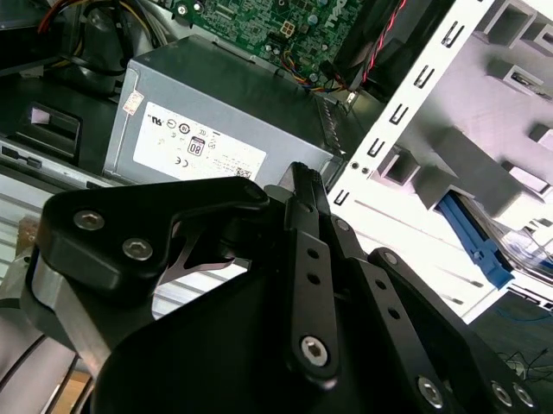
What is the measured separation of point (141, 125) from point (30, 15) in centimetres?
17.1

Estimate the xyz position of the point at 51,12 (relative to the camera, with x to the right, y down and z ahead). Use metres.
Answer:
(-0.174, -0.149, 0.262)

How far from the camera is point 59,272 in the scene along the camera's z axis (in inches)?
2.89

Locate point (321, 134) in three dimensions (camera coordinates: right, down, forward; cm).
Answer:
(3.2, -5.0, 24.0)

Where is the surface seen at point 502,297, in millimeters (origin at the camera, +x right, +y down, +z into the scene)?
(1062, 436, 1584)

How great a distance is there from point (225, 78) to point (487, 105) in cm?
27.0

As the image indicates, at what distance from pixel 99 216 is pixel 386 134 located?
0.16m

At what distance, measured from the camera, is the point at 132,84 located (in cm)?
19.6

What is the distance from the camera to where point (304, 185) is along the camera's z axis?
14.2cm

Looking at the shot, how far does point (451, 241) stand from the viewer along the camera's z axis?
0.44 meters

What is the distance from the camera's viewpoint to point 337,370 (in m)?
0.06

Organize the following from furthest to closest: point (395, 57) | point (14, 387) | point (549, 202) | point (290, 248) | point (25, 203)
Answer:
1. point (25, 203)
2. point (549, 202)
3. point (14, 387)
4. point (395, 57)
5. point (290, 248)

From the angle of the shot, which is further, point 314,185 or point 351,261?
point 314,185

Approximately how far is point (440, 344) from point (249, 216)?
67 mm

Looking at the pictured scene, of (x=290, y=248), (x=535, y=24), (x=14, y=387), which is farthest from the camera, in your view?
(x=14, y=387)

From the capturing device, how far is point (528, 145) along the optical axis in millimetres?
361

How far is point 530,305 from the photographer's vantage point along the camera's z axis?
160.8 centimetres

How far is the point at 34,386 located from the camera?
37.4cm

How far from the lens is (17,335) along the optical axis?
38.5 centimetres

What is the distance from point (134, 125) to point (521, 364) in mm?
2342

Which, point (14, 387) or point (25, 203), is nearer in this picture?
point (14, 387)

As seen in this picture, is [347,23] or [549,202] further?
[549,202]

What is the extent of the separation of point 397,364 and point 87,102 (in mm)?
359
